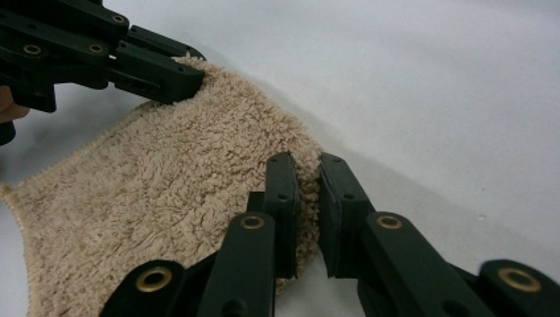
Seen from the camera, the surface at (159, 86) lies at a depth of 143 mm.
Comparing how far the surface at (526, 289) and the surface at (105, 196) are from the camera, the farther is the surface at (105, 196).
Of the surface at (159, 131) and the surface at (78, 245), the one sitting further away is the surface at (159, 131).
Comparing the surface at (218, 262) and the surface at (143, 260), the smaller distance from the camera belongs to the surface at (218, 262).
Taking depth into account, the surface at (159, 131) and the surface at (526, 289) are 141 mm apart.
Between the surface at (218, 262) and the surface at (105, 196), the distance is 93 mm.
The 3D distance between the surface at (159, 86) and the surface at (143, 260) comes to 85 mm.
